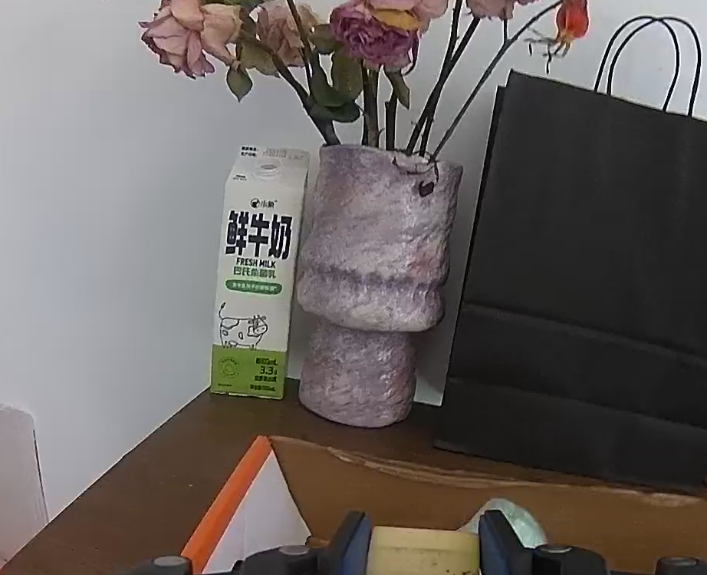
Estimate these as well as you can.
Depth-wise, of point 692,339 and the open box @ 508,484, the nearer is the open box @ 508,484.
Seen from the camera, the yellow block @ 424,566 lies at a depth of 12.1 cm.
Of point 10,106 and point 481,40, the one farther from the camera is point 10,106.
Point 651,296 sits 42.9 cm from the camera.
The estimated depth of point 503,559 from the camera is 10.0 cm.
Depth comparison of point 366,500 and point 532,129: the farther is point 532,129.
